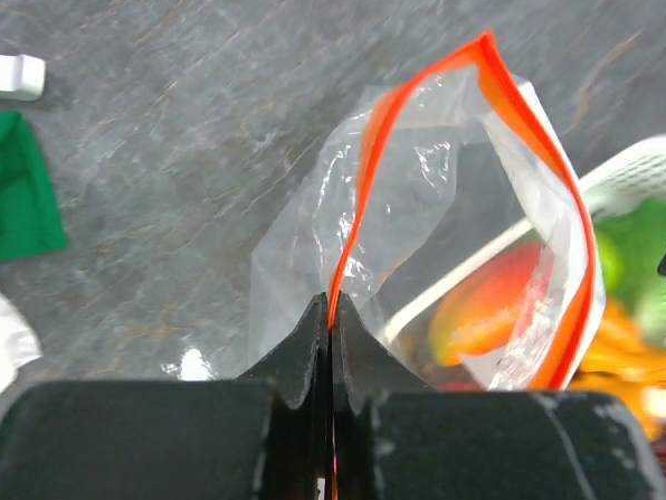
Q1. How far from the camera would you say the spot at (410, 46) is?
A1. 0.408 meters.

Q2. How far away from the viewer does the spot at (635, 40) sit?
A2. 0.437 meters.

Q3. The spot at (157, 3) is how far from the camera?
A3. 0.383 meters.

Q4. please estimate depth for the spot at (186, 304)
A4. 0.369 meters.

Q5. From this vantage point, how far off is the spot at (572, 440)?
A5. 0.031 meters.

